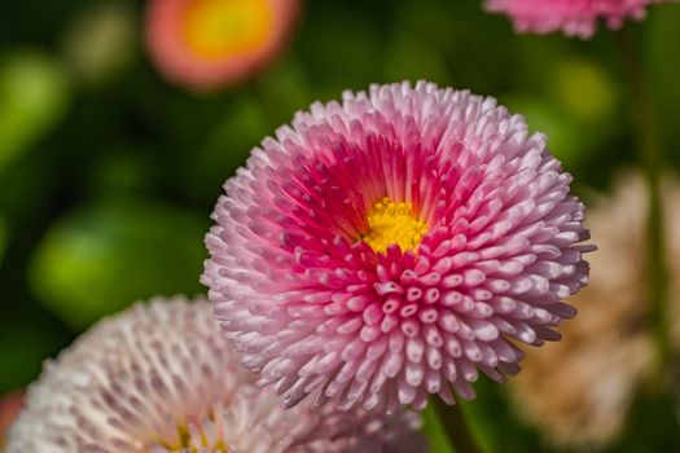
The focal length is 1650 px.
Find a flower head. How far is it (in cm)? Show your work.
Location: (394, 247)
Edges: (210, 297), (575, 201)
Span in pixels = sqrt((575 - 210)^2 + (297 - 201)^2) = 377 px
True span ≈ 3.9 cm
Depth = focal length * true span / span in pixels = 1650 * 3.9 / 377 = 17.1 cm
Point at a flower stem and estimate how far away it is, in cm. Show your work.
Location: (656, 202)
Edges: (627, 29), (661, 386)
Span in pixels = sqrt((661 - 627)^2 + (386 - 29)^2) = 359 px
True span ≈ 5.0 cm
Depth = focal length * true span / span in pixels = 1650 * 5.0 / 359 = 23.0 cm
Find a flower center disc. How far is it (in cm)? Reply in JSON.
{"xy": [394, 227], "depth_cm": 18.2}
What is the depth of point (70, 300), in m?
0.332
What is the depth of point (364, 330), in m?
0.168
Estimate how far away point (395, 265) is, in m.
0.172
